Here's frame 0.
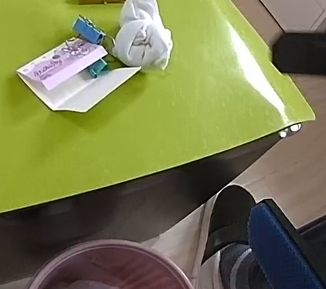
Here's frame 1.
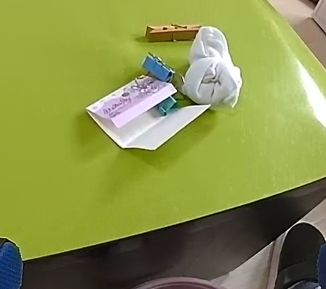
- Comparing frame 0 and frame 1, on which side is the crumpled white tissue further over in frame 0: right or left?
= left
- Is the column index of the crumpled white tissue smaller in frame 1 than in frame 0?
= no
